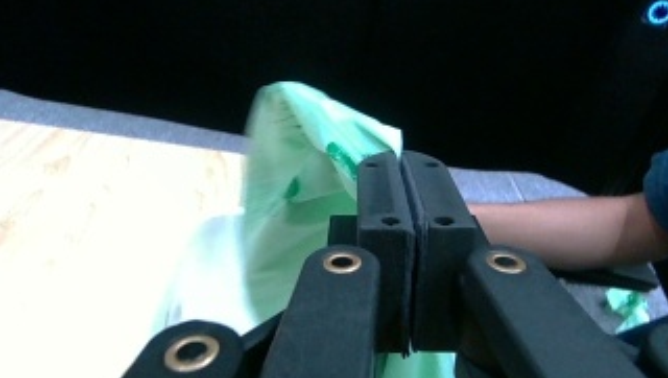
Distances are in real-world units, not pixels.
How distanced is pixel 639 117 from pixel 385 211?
5.009 ft

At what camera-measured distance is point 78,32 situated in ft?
4.133

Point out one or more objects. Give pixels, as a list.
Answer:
- bag (299, 176)

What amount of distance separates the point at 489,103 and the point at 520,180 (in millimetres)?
474

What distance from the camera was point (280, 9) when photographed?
1.214 m

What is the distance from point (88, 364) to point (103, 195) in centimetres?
20.8

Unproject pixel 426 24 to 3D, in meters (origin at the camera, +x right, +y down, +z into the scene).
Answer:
(0.260, -0.460, 1.239)

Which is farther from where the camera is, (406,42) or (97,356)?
(406,42)

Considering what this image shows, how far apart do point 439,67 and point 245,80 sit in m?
0.571

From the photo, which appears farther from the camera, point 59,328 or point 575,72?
point 575,72

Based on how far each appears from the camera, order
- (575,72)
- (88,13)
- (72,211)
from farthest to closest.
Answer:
1. (575,72)
2. (88,13)
3. (72,211)

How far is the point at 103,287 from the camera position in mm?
411

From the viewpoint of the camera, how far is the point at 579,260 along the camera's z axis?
0.490 m

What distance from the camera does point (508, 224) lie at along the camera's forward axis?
47.6 cm

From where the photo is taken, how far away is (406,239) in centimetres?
7.9

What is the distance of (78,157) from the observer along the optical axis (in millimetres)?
551

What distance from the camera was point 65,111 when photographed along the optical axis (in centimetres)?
151.3

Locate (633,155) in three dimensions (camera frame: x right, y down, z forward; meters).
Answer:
(0.916, -0.102, 1.333)
